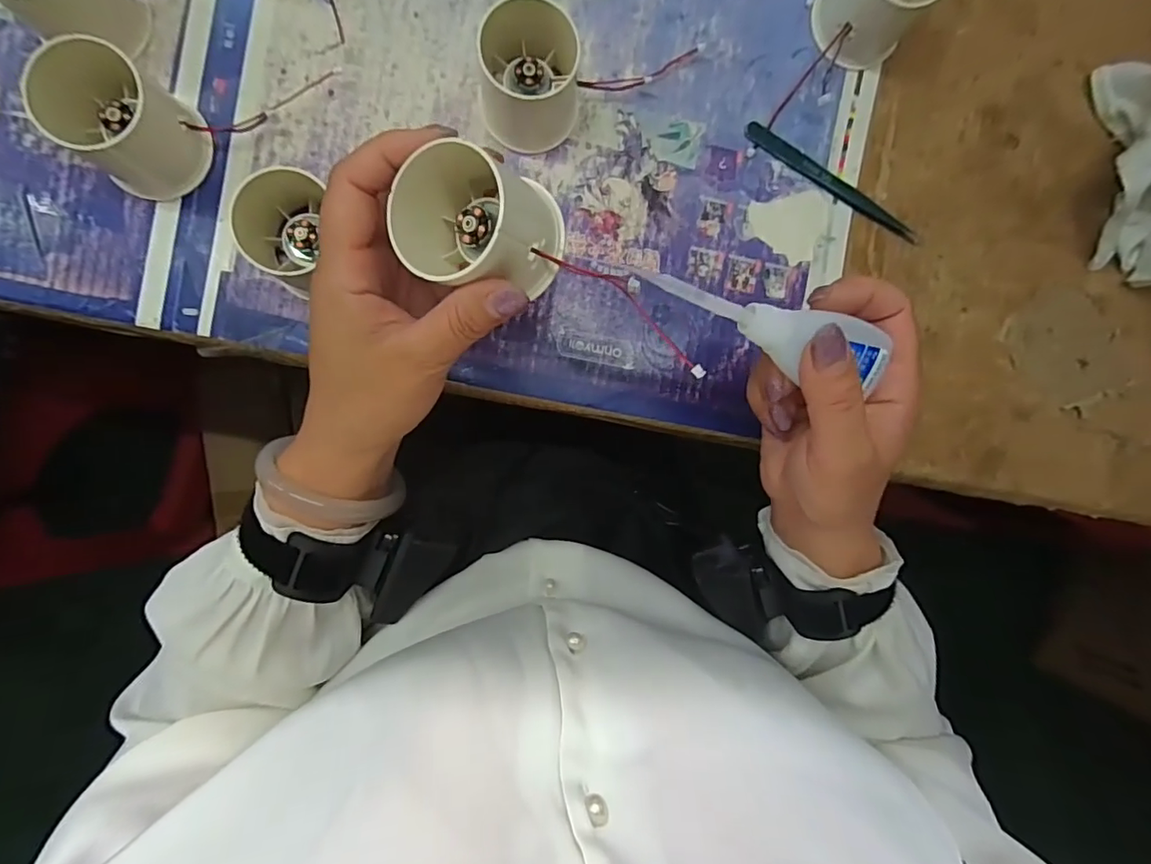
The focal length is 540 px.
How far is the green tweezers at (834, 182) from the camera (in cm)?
33.2
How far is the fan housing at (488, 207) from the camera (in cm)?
22.0
